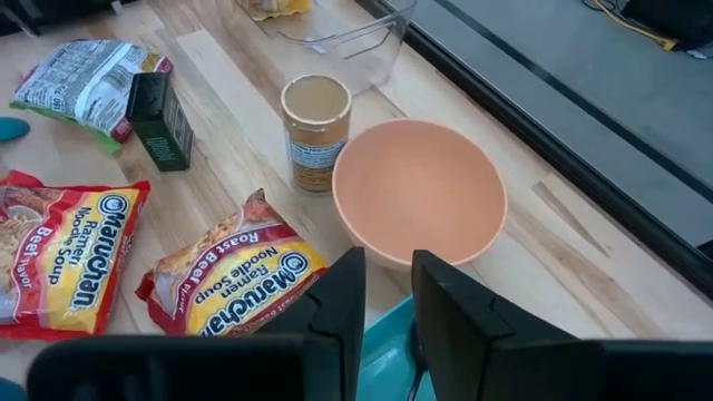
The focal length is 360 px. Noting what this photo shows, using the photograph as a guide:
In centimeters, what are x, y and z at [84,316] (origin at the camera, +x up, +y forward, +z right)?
(-8.7, 26.9, -20.5)

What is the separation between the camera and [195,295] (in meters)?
0.262

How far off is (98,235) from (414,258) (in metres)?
0.298

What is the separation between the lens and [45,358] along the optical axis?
0.034m

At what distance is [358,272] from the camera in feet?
0.285

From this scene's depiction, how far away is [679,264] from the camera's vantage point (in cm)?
36.8

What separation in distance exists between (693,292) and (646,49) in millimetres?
2436

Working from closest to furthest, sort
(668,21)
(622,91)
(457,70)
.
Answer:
1. (457,70)
2. (622,91)
3. (668,21)

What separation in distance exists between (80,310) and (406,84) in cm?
41.9

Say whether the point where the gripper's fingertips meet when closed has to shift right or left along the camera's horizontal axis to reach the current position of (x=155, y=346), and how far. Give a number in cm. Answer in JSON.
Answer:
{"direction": "left", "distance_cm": 3.0}

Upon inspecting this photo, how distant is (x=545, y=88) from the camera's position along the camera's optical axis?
1862 millimetres

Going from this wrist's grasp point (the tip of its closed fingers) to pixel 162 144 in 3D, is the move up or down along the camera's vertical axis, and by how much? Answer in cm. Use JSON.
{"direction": "up", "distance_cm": 7.3}

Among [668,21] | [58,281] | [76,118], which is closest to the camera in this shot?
[58,281]

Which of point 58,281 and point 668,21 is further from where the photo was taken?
point 668,21

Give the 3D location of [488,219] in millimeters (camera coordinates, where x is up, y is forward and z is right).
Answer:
(-16, 309, 113)

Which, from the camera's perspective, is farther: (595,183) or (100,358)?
(595,183)

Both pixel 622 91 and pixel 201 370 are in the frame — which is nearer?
pixel 201 370

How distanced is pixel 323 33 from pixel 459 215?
0.343m

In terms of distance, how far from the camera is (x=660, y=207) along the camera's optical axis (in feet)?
4.968

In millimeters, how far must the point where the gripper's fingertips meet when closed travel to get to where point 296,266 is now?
187

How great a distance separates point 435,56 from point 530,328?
496mm

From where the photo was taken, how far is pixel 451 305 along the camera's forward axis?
72 mm

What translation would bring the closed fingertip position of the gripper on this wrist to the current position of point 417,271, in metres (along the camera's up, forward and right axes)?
(0.000, -0.014, 0.005)

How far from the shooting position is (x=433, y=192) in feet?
1.201

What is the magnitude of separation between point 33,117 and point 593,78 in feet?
7.597

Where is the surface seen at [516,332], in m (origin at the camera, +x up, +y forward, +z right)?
(-0.021, 0.059, 0.026)

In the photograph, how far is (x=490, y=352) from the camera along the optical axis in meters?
0.057
